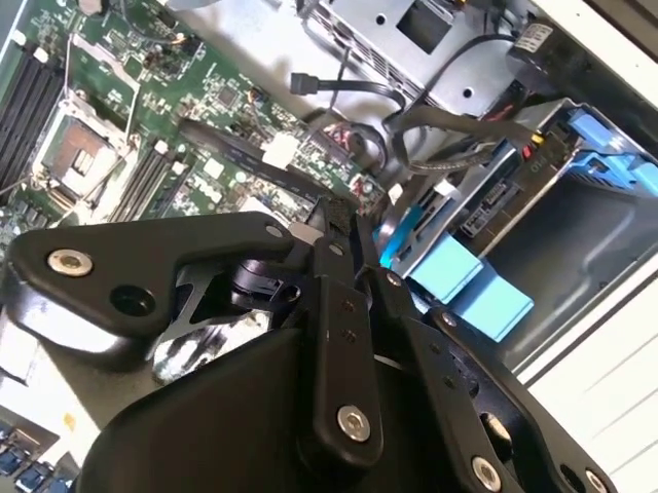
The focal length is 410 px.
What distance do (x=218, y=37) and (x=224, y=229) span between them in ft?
0.91

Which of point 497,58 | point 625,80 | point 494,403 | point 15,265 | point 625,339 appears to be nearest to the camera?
point 15,265

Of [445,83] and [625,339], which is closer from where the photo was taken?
[445,83]

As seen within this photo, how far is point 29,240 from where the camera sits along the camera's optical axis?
6.7 centimetres

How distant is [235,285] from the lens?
0.10 metres

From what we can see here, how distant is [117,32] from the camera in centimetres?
31.4

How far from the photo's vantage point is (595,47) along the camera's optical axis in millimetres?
144

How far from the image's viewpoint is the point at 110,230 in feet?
0.26

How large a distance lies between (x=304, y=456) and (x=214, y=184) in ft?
0.98

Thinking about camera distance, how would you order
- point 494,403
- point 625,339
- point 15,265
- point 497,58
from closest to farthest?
point 15,265 < point 494,403 < point 497,58 < point 625,339

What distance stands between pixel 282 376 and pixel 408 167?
130 millimetres

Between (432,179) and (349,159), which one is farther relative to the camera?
(349,159)

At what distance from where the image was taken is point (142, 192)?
0.34 metres

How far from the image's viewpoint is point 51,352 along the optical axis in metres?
0.06

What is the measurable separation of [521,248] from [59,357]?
0.27m

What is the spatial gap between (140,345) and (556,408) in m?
0.40

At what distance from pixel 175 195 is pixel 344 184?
0.14 meters

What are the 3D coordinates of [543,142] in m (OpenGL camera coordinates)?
(0.088, 0.042, -0.165)

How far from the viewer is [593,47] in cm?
14.5

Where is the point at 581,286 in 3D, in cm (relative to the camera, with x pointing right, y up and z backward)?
(12.2, -2.0, -19.5)

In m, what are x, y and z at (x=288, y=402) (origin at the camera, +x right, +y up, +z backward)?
(-0.007, -0.027, -0.070)

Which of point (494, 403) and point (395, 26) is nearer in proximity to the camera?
point (494, 403)

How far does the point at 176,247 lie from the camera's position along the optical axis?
0.278 ft
